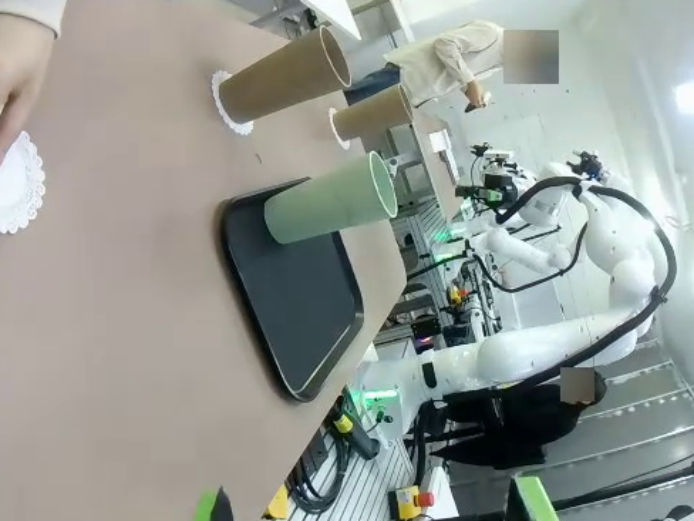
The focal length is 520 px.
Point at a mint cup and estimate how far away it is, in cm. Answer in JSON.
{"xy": [353, 195], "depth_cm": 60.4}
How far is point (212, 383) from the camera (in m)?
0.485
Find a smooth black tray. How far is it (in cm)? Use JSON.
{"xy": [300, 291], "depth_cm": 70.2}
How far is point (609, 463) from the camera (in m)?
3.748
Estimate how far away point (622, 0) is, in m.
3.017
